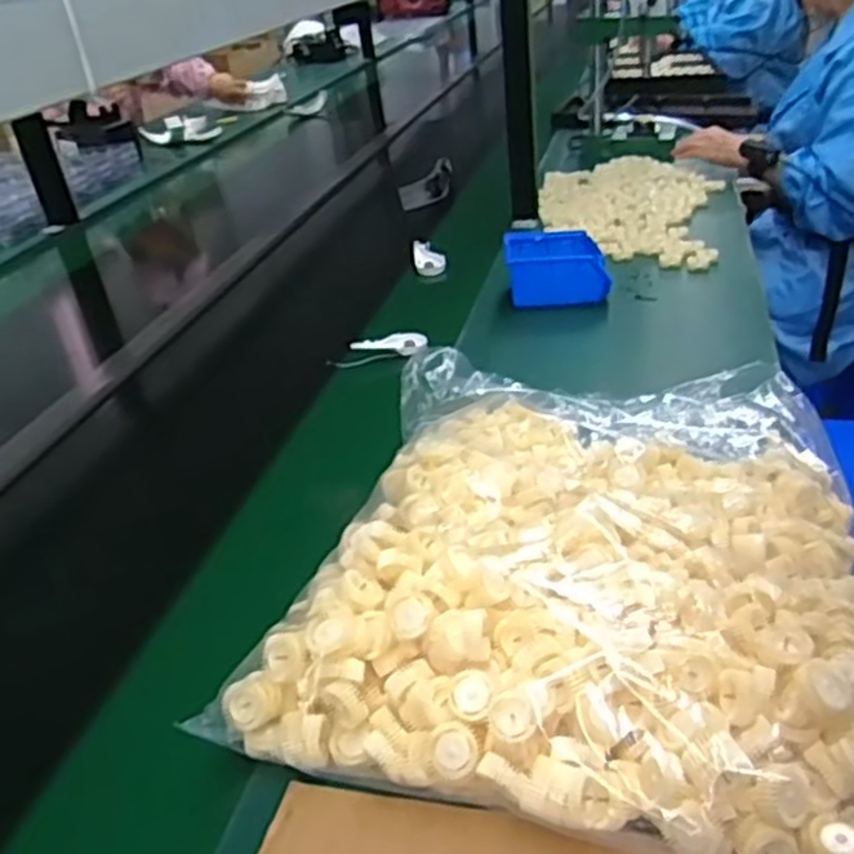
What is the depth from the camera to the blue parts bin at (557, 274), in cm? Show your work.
Opposite edges: (506, 267), (607, 268)
Physical size across the line of sight: about 13.8 cm
Apparent size = sqrt((607 - 506)^2 + (268 - 267)^2) = 101 px
Focal length: about 830 px
Distance from the camera = focal length * physical size / apparent size = 830 * 13.8 / 101 = 113.4 cm
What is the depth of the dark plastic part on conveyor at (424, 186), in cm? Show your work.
Opposite edges: (401, 207), (453, 169)
Physical size across the line of sight: about 12.2 cm
Apparent size = sqrt((453 - 401)^2 + (207 - 169)^2) = 64 px
Distance from the camera = focal length * physical size / apparent size = 830 * 12.2 / 64 = 158.2 cm
